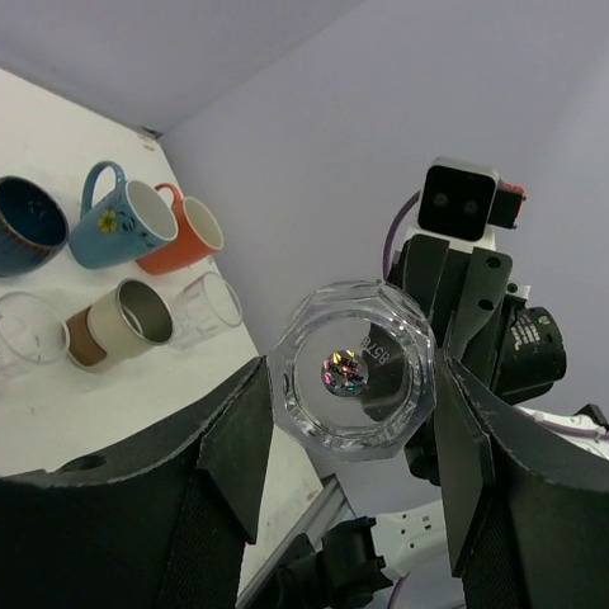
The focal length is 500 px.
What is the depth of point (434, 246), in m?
0.269
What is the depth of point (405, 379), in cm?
14.1
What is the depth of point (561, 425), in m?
0.487
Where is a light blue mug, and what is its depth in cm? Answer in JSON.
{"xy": [132, 222], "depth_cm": 54.1}
